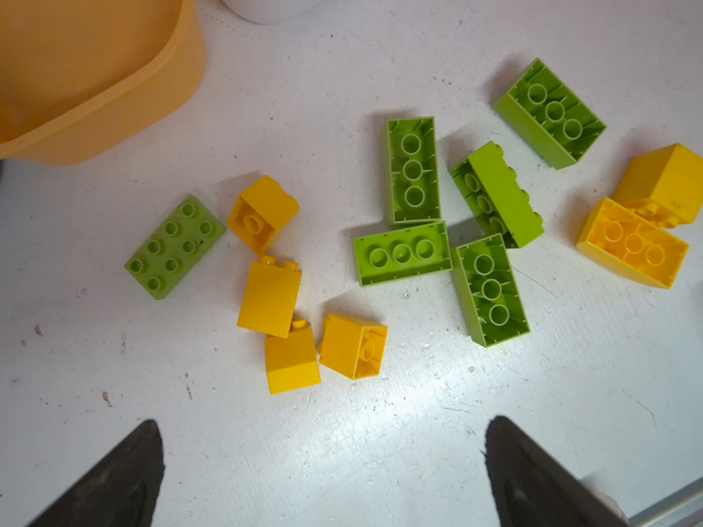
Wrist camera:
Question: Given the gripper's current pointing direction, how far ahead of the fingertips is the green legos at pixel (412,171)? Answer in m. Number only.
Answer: 0.163

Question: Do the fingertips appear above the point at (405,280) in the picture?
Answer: no

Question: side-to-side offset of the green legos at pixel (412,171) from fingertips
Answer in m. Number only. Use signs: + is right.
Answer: 0.065

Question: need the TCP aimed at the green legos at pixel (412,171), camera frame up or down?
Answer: up

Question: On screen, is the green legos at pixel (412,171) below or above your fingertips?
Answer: above

